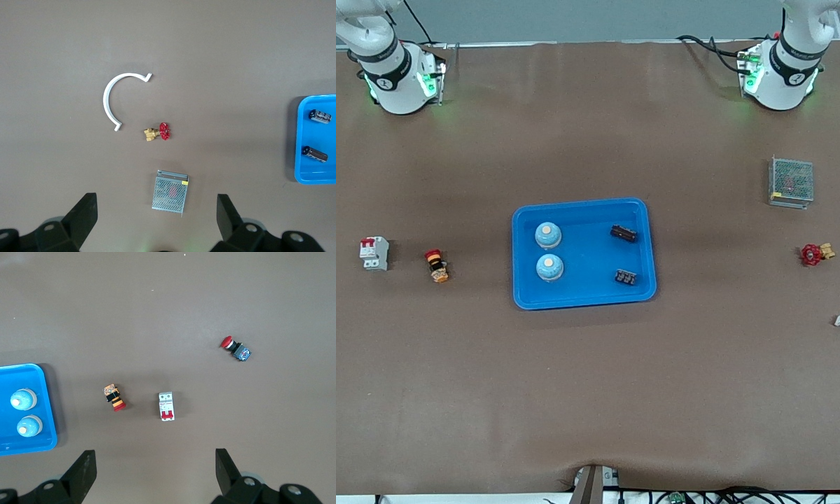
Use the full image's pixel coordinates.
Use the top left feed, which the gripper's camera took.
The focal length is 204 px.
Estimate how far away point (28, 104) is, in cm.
63.3
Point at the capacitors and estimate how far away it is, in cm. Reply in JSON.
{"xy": [320, 116], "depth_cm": 56.5}
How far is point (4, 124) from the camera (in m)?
0.650
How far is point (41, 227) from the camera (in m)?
0.104
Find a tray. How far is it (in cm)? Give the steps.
Position in the image: (310, 173)
Edge pixels: (314, 95), (314, 184)
Span in the image = 184 - 95 = 89 px
Actual span: about 26.4 cm
Distance = focal length * actual span / span in the image = 204 * 26.4 / 89 = 60.5 cm
